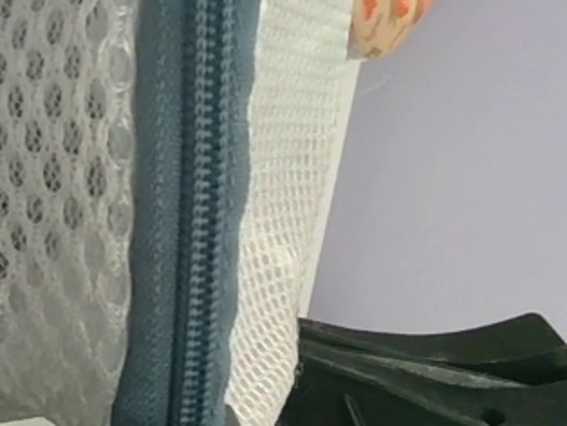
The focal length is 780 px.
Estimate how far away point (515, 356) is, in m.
0.264
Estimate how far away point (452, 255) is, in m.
0.693
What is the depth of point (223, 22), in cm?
7.5
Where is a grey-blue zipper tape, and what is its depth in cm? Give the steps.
Position in the image: (199, 8)
Edges: (134, 199), (242, 207)
Apparent size = √((242 - 134)² + (207 - 199)²) = 108 px
Real size ≈ 1.1 cm
Depth = focal length × real size / apparent size = 780 × 1.1 / 108 = 7.9 cm
